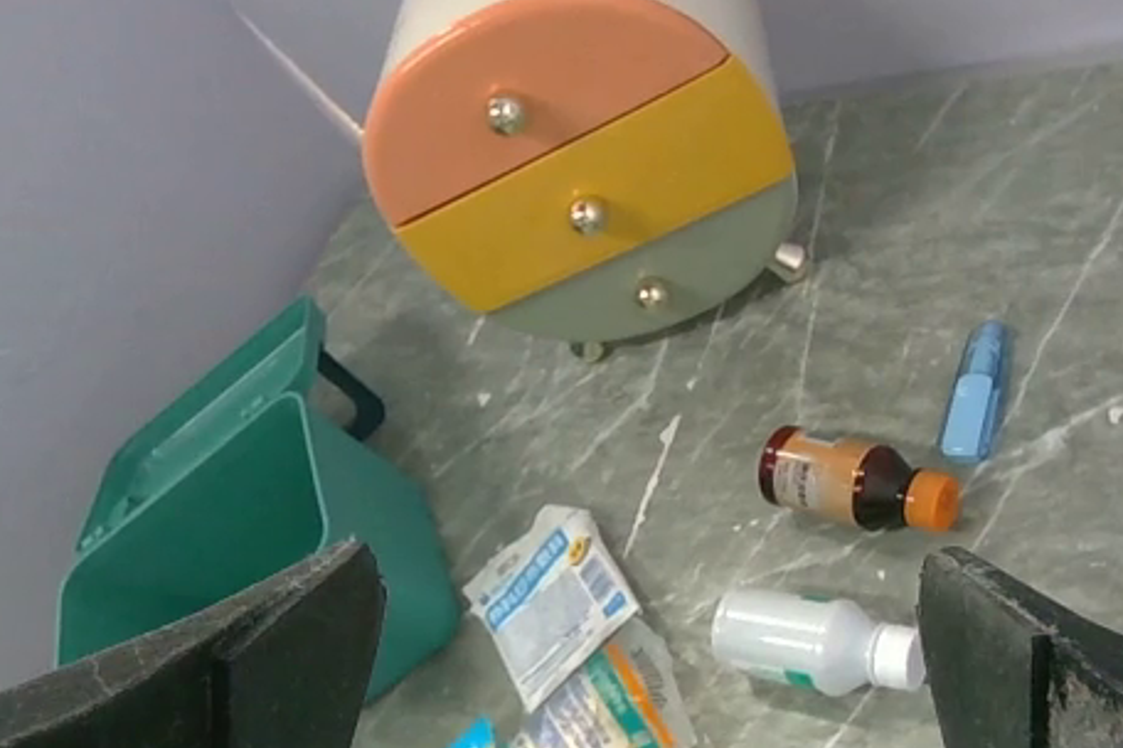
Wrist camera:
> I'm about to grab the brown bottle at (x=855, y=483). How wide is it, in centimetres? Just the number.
4
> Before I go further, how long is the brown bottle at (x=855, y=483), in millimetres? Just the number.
104
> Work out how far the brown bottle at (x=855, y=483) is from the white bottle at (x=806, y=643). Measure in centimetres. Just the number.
8
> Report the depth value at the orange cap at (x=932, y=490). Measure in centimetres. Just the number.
47
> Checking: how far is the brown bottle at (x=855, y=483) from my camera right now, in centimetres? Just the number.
48
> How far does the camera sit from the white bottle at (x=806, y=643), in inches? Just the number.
18
